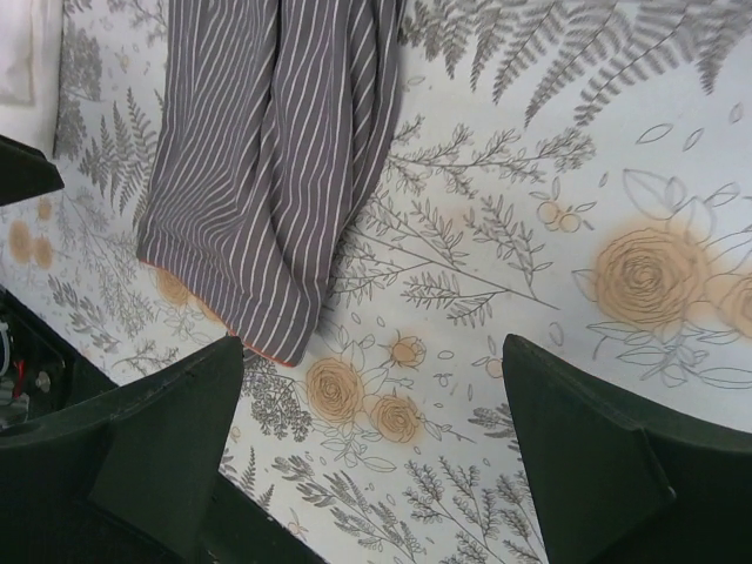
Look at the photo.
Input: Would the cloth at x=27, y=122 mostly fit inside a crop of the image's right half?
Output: No.
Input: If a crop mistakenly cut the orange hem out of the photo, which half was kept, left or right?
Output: Right.
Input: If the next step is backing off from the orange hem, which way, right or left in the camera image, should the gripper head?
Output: Right.
